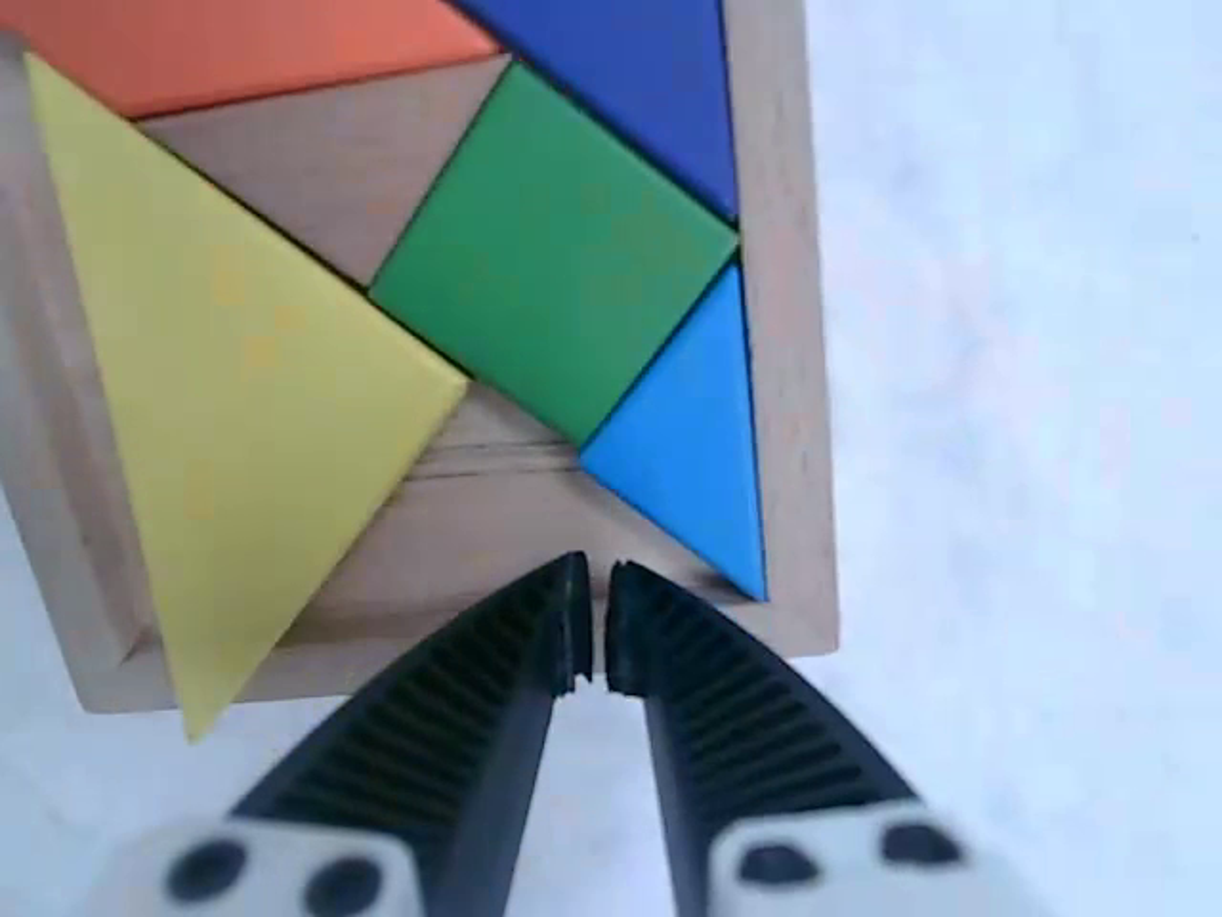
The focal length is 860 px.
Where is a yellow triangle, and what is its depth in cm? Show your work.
Location: (273, 405)
Endpoints: (107, 397), (396, 328)
Apparent span = √((396 - 107)² + (397 - 328)²) = 297 px
Real span ≈ 4.2 cm
Distance from the camera = focal length × real span / apparent span = 860 × 4.2 / 297 = 12.2 cm
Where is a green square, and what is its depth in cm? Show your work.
Location: (548, 266)
Endpoints: (439, 177), (664, 342)
Apparent span = √((664 - 439)² + (342 - 177)²) = 279 px
Real span ≈ 3.6 cm
Distance from the camera = focal length × real span / apparent span = 860 × 3.6 / 279 = 11.1 cm
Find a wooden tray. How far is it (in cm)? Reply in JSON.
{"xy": [499, 497], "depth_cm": 13.0}
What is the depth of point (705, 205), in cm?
11.1
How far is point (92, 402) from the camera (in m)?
0.129
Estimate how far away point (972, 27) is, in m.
0.108
